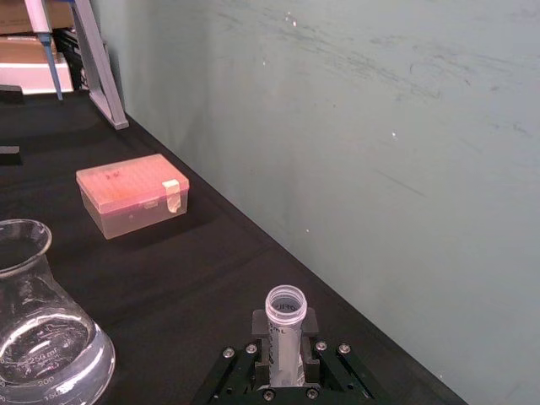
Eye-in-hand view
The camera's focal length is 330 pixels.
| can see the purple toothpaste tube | no |
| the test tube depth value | 144 mm |
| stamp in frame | no |
